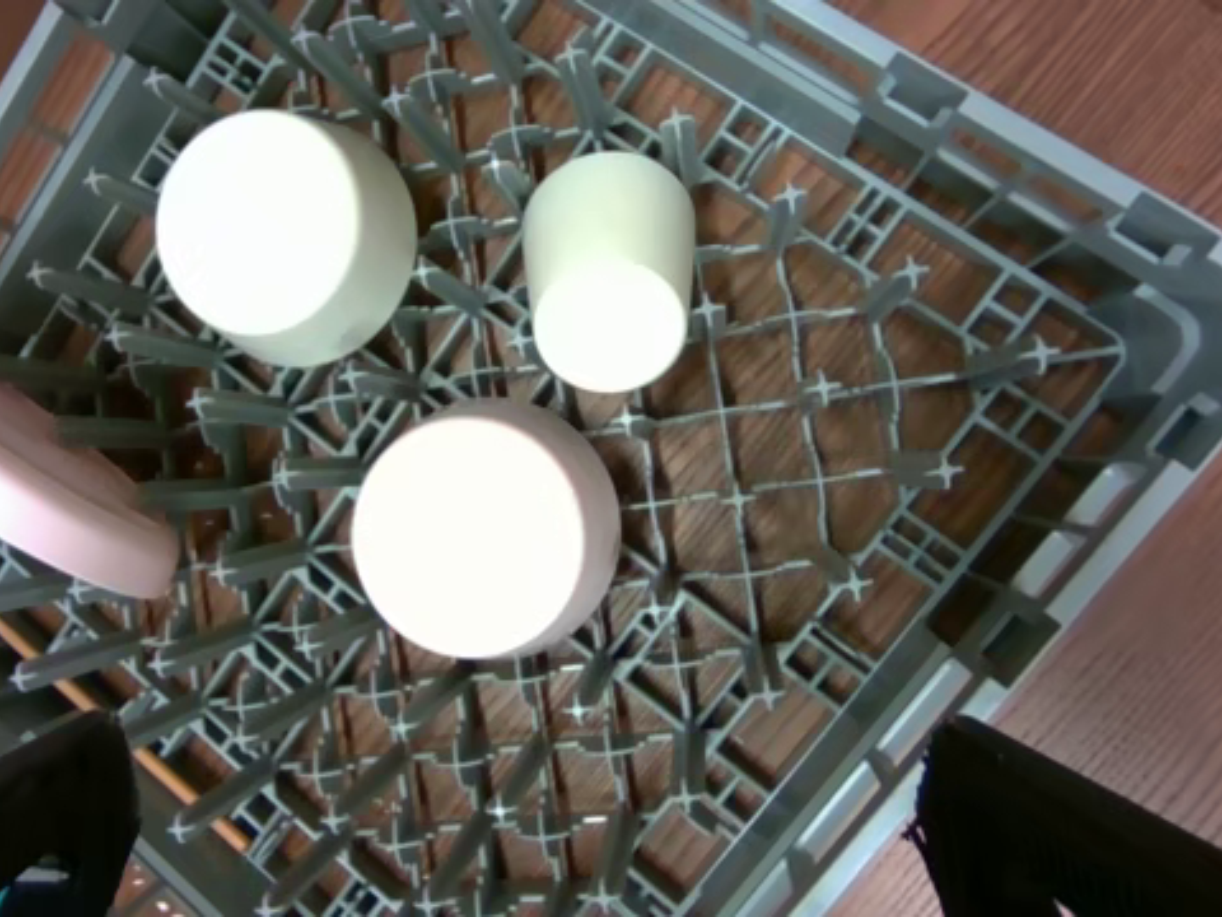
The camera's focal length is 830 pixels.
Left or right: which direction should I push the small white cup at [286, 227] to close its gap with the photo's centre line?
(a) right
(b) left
a

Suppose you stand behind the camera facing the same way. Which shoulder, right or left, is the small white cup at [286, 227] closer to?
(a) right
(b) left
b

